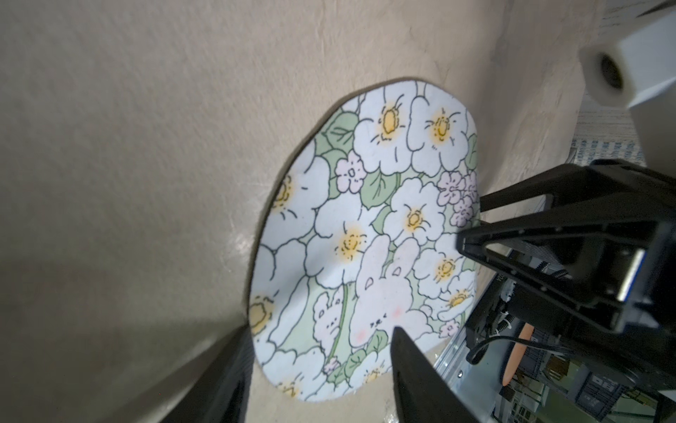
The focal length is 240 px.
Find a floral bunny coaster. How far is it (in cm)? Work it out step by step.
Pixel: (360, 268)
Opposite edges: (358, 387), (371, 90)
Size in pixels = sqrt((371 - 358)^2 + (387 - 90)^2) = 297 px
Actual size: about 16.0 cm
Depth = focal length * actual size / size in pixels = 240 * 16.0 / 297 = 12.9 cm
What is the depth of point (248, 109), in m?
0.07
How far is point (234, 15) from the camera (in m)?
0.06
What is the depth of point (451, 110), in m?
0.13
